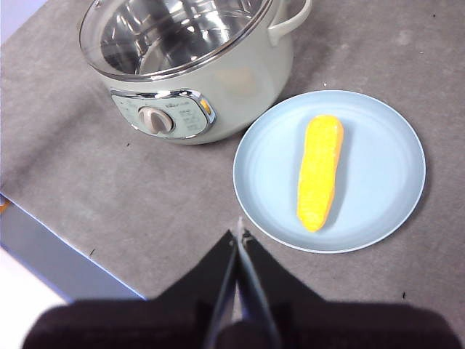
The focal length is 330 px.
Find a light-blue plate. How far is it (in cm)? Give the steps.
Pixel: (381, 169)
Edge pixels: (233, 171), (425, 171)
Apparent size = 425 - 233 = 192 px
Real size ≈ 19.9 cm
Distance = focal length * real size / apparent size = 330 * 19.9 / 192 = 34.2 cm
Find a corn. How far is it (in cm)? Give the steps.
Pixel: (325, 130)
Edge pixels: (309, 230), (327, 115)
Apparent size = sqrt((327 - 309)^2 + (230 - 115)^2) = 116 px
Real size ≈ 12.8 cm
Distance = focal length * real size / apparent size = 330 * 12.8 / 116 = 36.4 cm
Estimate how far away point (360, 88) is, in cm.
41.9
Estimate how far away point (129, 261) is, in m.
0.384
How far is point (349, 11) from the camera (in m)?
0.489
